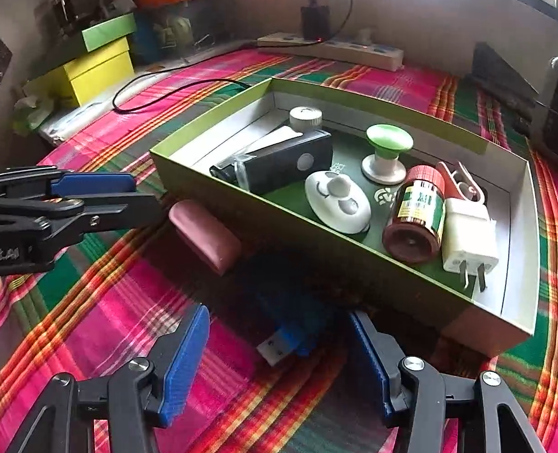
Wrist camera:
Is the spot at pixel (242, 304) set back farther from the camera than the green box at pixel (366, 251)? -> yes
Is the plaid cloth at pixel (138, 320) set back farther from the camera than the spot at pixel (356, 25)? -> no
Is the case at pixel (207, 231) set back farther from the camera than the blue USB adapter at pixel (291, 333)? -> yes
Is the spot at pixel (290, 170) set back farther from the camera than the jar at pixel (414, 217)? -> yes
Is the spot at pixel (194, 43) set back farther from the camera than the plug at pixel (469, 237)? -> yes
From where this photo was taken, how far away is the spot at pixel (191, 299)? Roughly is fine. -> 6 inches
